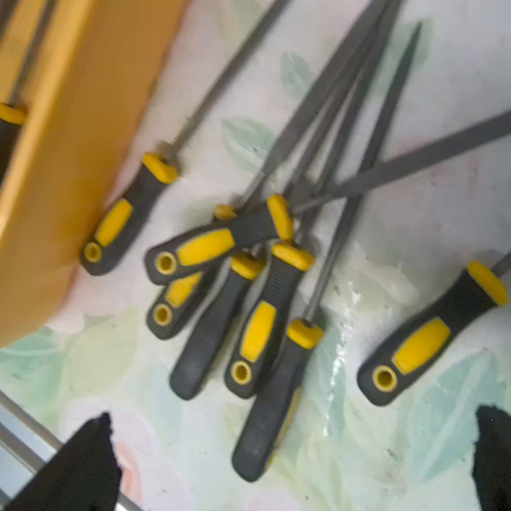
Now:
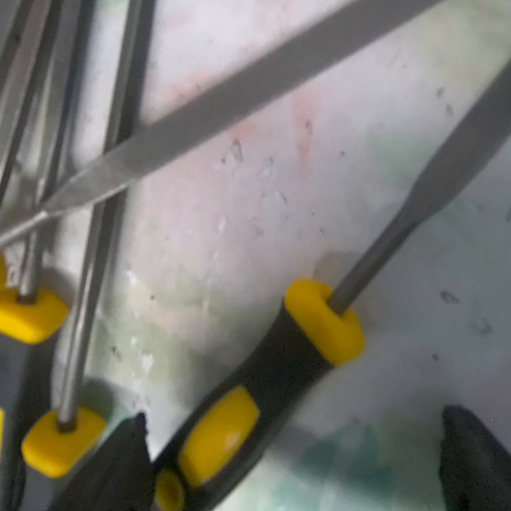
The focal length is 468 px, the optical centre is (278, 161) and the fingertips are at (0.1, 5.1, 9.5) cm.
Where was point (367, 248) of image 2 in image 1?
out of view
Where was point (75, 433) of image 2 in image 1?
[313, 330]
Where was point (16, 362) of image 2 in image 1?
[289, 280]
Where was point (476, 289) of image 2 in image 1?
out of view
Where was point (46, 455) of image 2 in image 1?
[300, 336]
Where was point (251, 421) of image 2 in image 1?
[445, 335]
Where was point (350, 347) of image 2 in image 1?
[503, 298]
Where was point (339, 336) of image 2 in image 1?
[499, 291]
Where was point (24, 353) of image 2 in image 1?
[295, 276]
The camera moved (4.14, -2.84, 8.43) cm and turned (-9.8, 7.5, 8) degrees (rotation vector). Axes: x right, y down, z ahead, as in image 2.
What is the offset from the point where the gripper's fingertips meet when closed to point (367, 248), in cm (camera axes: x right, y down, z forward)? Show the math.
In image 1: out of view, so can't triangulate
Estimated depth: about 9.3 cm
Right of the camera = (x - centre x) * depth / focal length = (367 - 278) * 9.3 / 468 = 1.8 cm
Down from the camera = (y - centre y) * depth / focal length = (248 - 161) * 9.3 / 468 = 1.7 cm
Offset = (right, down, depth) - fingertips = (1.8, 1.7, 9.3) - (0.1, 5.1, 9.5) = (1.7, -3.4, -0.2) cm
Would the fingertips close on that exact spot? no
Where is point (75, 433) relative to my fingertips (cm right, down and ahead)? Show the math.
In image 1: (313, 330)
Lens distortion: small
With the camera's turn undone = (313, 330) rotated by (9.8, -7.5, -8) degrees = (268, 242)
Shift in x = 268 - 75 = 193 px
Pixels from centre = 268 - 278 = -10 px
Depth = (focal length * move right - pixels from centre * move ahead) / shift = (468 * 4.14 - (-10) * 8.43) / 193 = (1937.52 - (-84.3)) / 193 = 2021.82 / 193 = 10.5 cm
Right of the camera: about -4.6 cm
Down from the camera: about 5.7 cm
Offset = (right, down, depth) - fingertips = (-4.6, 5.7, 10.5) - (0.1, 5.1, 9.5) = (-4.7, 0.6, 1.0) cm
Would the fingertips close on that exact spot? maybe
